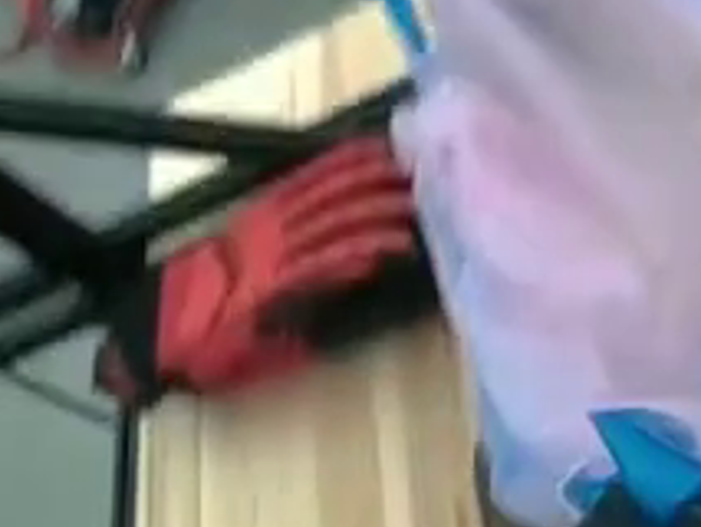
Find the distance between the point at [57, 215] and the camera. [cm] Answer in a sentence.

From the lens, the point at [57, 215] is about 75.1 cm away.

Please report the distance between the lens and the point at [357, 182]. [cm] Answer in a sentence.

In camera coordinates, the point at [357, 182] has a depth of 65.4 cm.

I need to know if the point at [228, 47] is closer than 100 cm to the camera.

nope

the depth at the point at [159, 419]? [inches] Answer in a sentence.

The distance from the camera to the point at [159, 419] is 29.6 in.

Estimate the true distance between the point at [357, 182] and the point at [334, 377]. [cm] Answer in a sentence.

The actual distance between the point at [357, 182] and the point at [334, 377] is close to 12.4 cm.

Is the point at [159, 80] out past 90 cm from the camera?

yep

